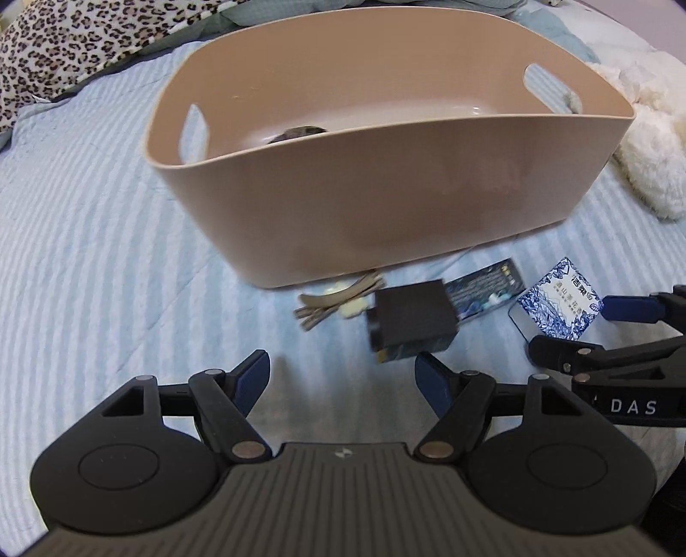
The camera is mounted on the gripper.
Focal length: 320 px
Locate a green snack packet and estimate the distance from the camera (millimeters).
The camera can't see the green snack packet from here.
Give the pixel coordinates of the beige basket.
386,201
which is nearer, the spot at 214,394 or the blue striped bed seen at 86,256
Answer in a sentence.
Out of the spot at 214,394 and the blue striped bed seen at 86,256, closest to the camera is the spot at 214,394.
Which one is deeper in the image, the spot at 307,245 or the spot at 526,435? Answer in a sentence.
Of the spot at 526,435 and the spot at 307,245, the one farther from the camera is the spot at 307,245.
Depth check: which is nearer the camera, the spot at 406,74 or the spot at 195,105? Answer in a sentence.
When the spot at 406,74 and the spot at 195,105 are compared by distance to the camera, the closer is the spot at 195,105.
